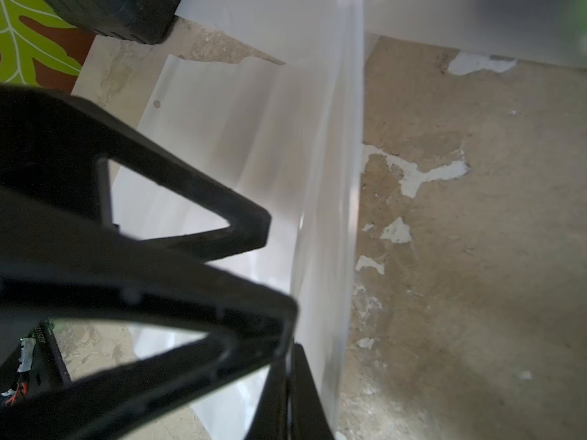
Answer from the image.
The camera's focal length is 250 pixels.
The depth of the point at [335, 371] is 6 in.
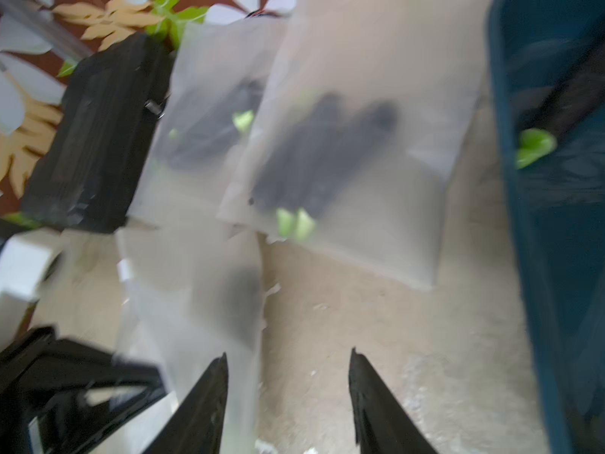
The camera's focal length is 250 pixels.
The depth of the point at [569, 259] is 8 in.
